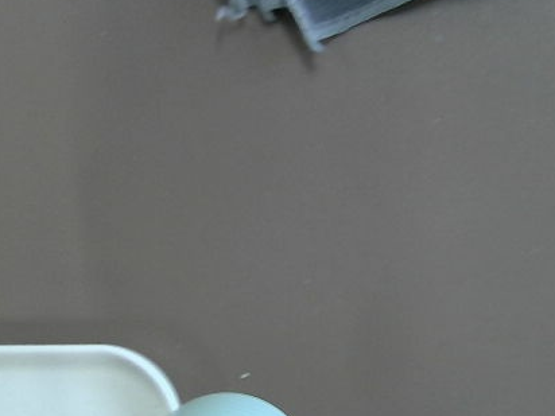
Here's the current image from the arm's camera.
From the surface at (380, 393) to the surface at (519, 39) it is 0.149 m.
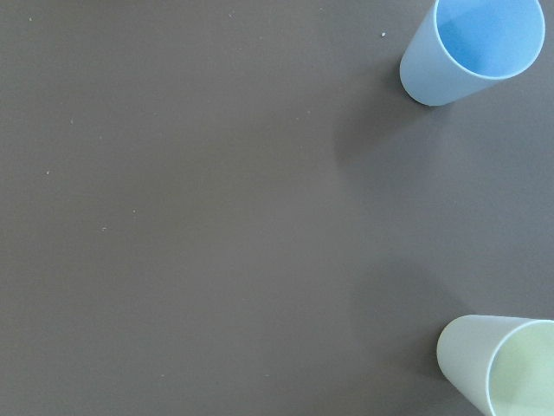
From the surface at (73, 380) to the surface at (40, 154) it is 0.168 m.
